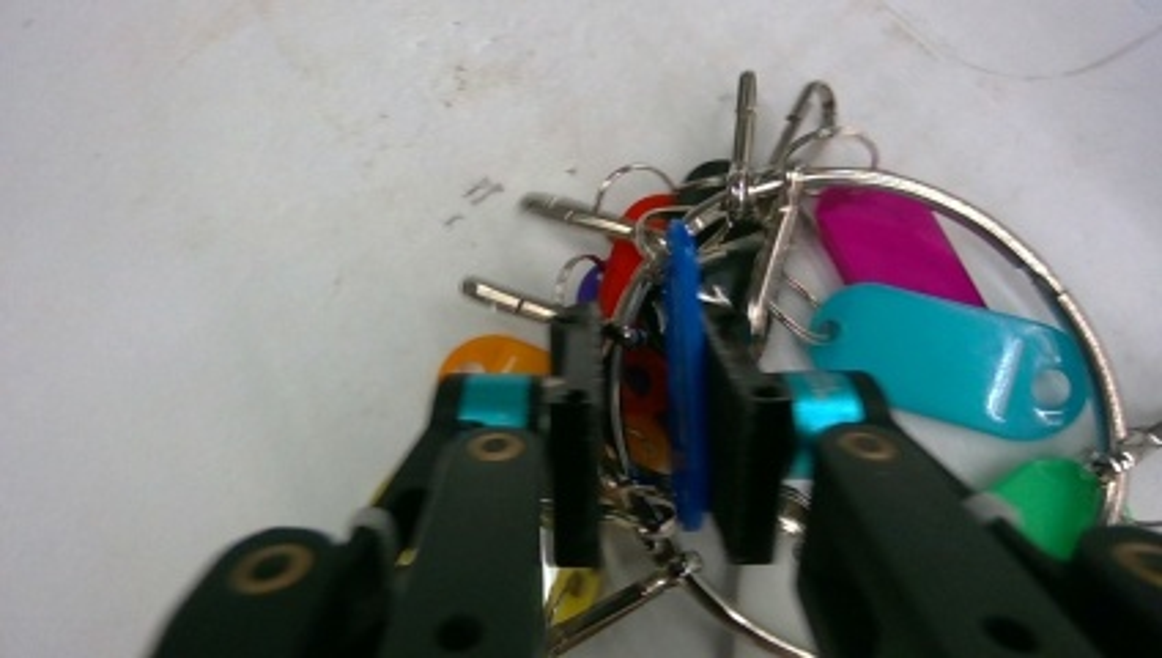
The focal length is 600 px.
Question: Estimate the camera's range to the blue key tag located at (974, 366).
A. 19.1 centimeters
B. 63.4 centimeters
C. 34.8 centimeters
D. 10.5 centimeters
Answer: D

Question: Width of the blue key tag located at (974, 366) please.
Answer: 2.1 centimeters

